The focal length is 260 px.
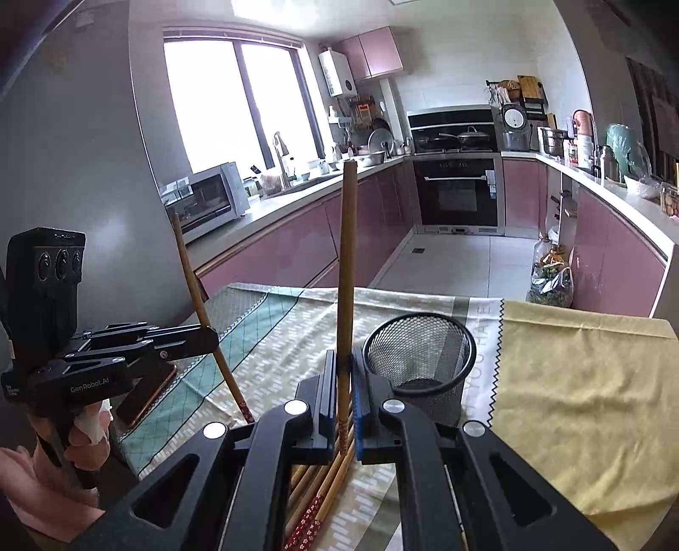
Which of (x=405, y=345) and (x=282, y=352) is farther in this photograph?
(x=282, y=352)

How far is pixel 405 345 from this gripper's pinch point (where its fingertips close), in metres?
0.12

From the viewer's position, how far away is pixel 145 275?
1.634 feet

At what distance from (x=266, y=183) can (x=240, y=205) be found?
1.974 ft

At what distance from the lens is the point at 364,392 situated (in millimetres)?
89

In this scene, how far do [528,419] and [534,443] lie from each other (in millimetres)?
28

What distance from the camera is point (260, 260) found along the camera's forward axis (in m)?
0.94

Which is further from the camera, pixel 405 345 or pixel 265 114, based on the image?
pixel 265 114

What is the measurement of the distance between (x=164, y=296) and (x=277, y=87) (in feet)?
7.02

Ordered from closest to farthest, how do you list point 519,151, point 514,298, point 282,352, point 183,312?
point 282,352
point 183,312
point 514,298
point 519,151

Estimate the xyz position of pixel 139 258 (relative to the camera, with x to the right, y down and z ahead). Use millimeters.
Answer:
(-478, -84, 481)

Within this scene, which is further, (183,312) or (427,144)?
(427,144)

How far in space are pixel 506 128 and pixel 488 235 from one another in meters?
1.12

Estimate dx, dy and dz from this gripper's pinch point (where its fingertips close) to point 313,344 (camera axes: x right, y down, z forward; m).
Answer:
(-0.041, 0.038, 0.247)

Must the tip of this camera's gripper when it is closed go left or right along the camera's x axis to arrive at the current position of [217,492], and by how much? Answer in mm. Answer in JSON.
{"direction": "left", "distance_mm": 34}

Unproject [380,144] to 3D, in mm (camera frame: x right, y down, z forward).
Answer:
(353, -1346, 2063)

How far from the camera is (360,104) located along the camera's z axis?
228.6cm

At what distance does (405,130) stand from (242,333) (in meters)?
2.83

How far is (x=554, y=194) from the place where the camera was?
1315 millimetres

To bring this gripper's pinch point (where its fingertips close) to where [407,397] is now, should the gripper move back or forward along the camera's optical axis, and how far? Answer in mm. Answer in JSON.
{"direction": "forward", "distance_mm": 31}

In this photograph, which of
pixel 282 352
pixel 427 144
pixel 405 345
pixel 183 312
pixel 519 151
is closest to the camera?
pixel 405 345

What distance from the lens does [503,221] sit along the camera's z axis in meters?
1.99

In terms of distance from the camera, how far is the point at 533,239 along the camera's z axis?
188.9cm

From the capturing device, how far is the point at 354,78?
6.793 feet

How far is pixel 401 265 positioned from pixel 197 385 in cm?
191.4

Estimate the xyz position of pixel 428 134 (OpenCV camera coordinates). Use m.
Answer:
(0.900, -1.630, 2.200)

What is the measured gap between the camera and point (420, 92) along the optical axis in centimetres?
207.2
